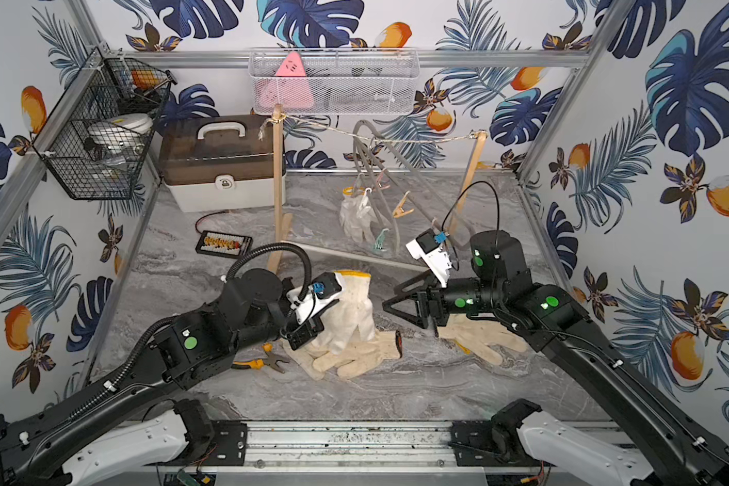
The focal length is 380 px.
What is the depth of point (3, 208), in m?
0.631
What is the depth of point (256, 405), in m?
0.813
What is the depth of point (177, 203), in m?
1.096
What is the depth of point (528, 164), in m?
1.210
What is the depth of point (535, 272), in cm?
101.6
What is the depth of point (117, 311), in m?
0.952
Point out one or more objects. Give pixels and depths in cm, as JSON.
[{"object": "brown lidded storage box", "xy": [212, 161], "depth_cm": 97.3}, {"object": "aluminium base rail", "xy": [234, 449], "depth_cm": 74.9}, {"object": "white object in basket", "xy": [122, 133], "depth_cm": 81.6}, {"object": "black wire basket", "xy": [97, 143], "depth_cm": 83.0}]
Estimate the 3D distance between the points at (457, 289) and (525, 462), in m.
0.422
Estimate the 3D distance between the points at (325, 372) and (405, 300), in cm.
33.1
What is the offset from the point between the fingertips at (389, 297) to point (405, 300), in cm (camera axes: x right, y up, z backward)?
1.4, 1.0, 6.4
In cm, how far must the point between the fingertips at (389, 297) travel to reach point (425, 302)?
9.9
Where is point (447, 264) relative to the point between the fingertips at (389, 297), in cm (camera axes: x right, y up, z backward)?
8.4, 6.7, 5.7
